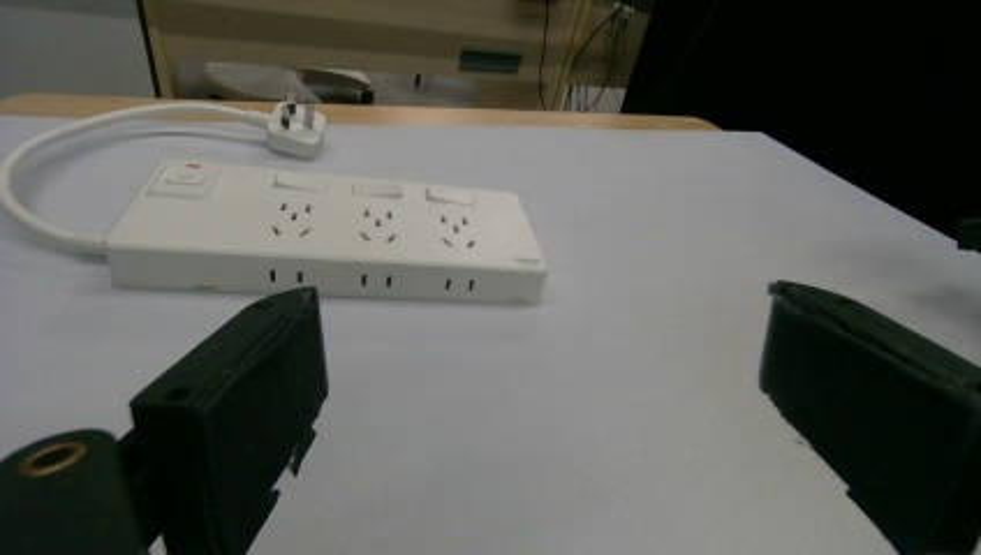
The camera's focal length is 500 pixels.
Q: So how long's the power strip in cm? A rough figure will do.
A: Approximately 21 cm.
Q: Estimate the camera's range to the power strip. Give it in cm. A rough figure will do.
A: Close to 25 cm.
